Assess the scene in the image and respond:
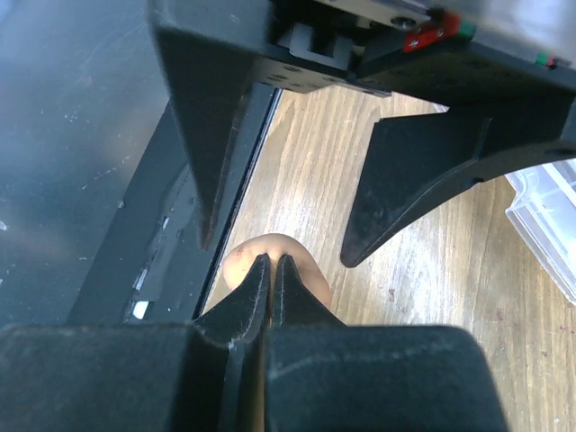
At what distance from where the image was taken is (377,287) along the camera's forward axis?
1.019 ft

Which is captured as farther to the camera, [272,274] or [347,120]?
[347,120]

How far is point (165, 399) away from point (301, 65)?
0.353ft

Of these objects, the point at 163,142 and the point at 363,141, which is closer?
the point at 363,141

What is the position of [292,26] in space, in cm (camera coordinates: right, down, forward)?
(0.0, -5.8, 10.6)

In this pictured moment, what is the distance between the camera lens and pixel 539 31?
0.256 ft

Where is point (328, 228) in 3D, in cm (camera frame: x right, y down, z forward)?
(3.7, 1.0, 33.8)

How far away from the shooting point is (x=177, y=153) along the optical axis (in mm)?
395

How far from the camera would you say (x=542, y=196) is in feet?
0.718

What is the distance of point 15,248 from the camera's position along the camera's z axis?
1.243 ft

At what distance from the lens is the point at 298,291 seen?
0.103m

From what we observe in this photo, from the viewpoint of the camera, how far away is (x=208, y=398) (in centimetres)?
4.6

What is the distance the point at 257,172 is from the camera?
1.224ft

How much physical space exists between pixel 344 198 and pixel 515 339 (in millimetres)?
185

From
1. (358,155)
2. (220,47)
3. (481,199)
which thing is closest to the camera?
(220,47)

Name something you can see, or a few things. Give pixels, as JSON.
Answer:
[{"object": "peach egg-shaped sponge", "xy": [302, 261]}]

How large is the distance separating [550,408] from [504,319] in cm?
6.6

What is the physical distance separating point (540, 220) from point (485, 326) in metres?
0.107
